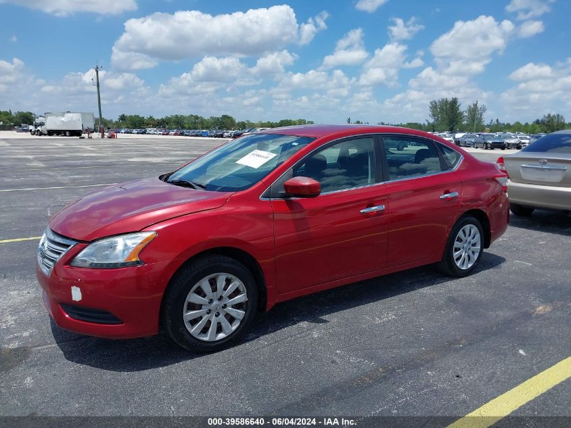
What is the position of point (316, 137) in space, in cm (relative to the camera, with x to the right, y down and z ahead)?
(27, -65, 407)

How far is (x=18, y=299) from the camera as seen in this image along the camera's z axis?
14.4 feet

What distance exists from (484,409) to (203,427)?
63.7 inches

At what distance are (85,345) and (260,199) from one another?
5.57 ft

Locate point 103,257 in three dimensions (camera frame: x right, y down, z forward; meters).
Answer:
(-1.17, 0.28, 3.06)

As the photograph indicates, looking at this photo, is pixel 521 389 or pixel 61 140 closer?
pixel 521 389

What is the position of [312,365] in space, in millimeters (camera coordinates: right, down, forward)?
(183, 1037, 3250)

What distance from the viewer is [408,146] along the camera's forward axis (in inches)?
183

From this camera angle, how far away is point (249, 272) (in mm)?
3545

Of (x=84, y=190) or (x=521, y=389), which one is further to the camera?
(x=84, y=190)

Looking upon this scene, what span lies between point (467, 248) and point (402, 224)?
3.70 feet

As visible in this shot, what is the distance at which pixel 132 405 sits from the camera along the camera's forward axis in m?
2.79

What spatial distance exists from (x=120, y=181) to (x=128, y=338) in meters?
11.2

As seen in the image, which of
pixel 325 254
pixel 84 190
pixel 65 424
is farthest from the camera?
pixel 84 190

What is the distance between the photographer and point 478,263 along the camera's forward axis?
5.35m

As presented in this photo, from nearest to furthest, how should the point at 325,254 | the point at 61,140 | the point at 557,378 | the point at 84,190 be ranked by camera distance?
the point at 557,378, the point at 325,254, the point at 84,190, the point at 61,140

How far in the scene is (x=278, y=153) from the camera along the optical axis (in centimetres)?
399

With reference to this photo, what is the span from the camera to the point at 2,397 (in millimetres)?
2854

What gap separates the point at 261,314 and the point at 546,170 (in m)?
5.26

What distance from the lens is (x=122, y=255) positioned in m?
3.05

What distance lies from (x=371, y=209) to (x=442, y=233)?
1068mm

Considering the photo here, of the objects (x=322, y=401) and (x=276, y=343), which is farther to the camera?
(x=276, y=343)

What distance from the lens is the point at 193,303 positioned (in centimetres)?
328
